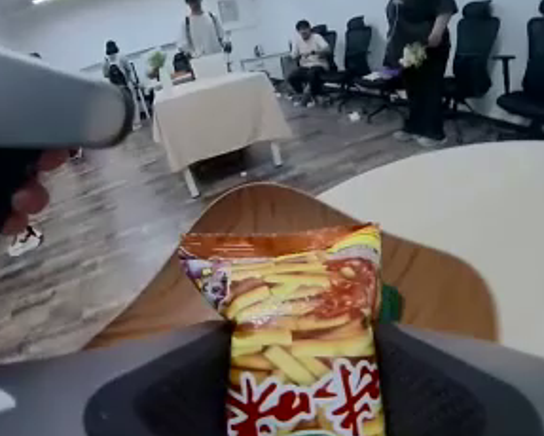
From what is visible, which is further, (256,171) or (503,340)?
(256,171)

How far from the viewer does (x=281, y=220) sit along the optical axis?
26.7 cm

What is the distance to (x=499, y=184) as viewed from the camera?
320mm

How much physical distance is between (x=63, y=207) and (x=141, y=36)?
3.790m

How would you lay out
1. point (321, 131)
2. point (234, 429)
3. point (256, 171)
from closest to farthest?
1. point (234, 429)
2. point (256, 171)
3. point (321, 131)

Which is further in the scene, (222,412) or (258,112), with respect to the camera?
(258,112)

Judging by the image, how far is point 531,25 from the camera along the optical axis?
1.240 m

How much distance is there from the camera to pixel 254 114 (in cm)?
201.7

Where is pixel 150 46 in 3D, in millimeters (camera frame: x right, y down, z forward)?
(-2378, -3123, 4697)

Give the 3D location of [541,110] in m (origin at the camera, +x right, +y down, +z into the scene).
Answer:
(1.619, -0.613, 1.198)

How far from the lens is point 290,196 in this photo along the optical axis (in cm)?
26.1

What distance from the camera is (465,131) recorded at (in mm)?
2029

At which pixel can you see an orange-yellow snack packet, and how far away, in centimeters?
[300, 355], 8.6 centimeters

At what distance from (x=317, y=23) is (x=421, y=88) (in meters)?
2.758

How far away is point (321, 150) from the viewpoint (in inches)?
93.41

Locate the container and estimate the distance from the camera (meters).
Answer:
(446, 294), 0.152 meters

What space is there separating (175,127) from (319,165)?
1084 millimetres

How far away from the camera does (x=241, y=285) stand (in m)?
0.100

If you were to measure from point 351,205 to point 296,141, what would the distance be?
242.7 centimetres
